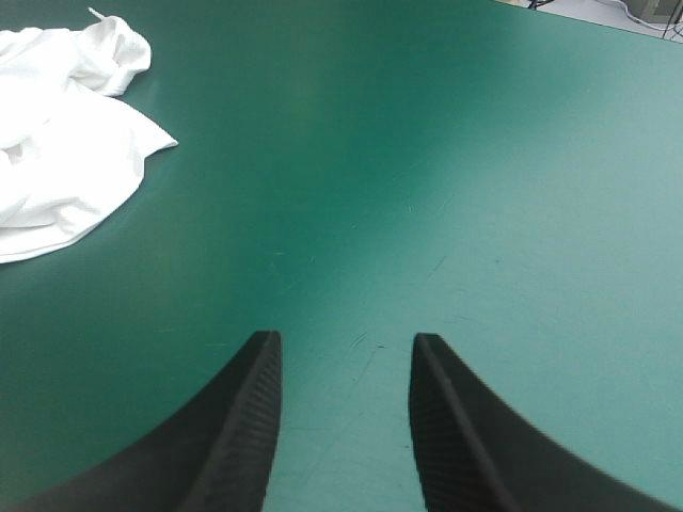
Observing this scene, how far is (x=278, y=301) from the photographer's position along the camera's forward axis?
33.0cm

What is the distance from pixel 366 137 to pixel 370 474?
272mm

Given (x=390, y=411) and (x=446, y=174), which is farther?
(x=446, y=174)

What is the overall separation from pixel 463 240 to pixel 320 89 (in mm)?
213

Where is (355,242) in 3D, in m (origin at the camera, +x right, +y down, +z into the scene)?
(0.011, 0.008, 0.367)

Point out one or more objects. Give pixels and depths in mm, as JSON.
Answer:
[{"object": "T-shirt", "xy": [64, 191], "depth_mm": 362}]

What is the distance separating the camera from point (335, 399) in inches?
11.42

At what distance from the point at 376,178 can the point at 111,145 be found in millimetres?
201

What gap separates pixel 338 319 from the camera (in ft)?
1.062

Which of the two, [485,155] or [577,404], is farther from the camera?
[485,155]

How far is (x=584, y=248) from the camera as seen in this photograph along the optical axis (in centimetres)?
37.4

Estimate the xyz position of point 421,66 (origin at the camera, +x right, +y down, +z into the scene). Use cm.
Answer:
(8.0, -16.4, 52.7)

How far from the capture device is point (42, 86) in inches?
15.45

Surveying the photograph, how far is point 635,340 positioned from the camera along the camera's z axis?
0.325 metres

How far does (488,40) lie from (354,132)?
22.4 centimetres

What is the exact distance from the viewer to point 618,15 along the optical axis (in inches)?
96.96

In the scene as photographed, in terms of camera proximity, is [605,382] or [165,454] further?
[605,382]

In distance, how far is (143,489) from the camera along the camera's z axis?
0.062 m
